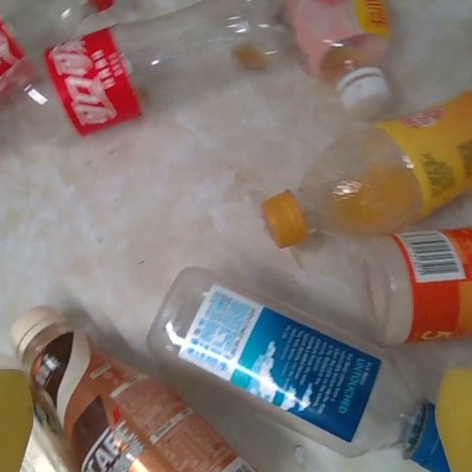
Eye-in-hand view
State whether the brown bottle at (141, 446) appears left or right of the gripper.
left
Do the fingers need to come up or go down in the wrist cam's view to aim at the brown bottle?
down
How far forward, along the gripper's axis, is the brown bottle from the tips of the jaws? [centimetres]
about 8 cm
